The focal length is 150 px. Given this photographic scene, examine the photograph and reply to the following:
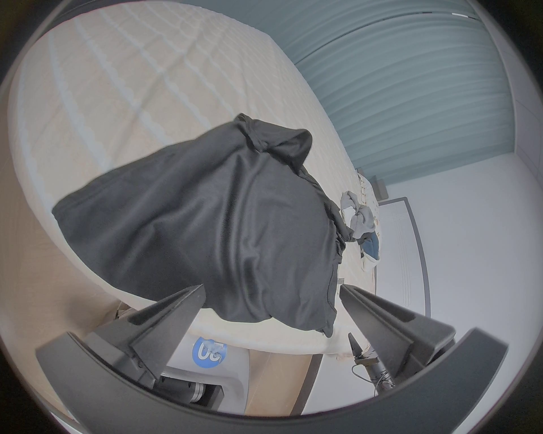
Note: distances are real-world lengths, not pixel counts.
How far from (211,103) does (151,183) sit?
19.0 cm

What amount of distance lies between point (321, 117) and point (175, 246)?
1.007 m

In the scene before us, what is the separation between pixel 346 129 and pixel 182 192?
5.503ft

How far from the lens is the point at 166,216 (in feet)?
0.425

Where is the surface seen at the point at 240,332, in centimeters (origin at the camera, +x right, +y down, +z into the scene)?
(-4.4, 16.5, 17.4)

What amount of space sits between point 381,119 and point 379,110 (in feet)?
0.307

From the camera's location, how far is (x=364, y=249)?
75.2cm

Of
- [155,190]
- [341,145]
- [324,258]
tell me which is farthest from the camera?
[341,145]

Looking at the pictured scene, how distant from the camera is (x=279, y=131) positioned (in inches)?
9.78

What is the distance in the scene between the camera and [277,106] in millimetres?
371

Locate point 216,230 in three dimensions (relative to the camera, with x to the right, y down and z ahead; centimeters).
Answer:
(-6.7, 1.7, 17.5)

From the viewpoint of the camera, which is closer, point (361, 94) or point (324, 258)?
point (324, 258)

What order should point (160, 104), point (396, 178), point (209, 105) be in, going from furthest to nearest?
point (396, 178)
point (209, 105)
point (160, 104)

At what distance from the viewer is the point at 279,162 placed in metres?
0.312

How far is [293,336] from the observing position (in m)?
0.246

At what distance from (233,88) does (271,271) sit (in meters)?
0.378

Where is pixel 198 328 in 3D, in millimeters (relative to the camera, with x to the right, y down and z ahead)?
(-90, 138, 143)

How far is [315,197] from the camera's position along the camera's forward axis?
0.418 metres

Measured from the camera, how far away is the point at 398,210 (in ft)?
4.066

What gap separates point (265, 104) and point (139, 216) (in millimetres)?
388

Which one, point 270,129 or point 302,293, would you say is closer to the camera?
point 270,129

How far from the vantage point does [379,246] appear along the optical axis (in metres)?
1.095
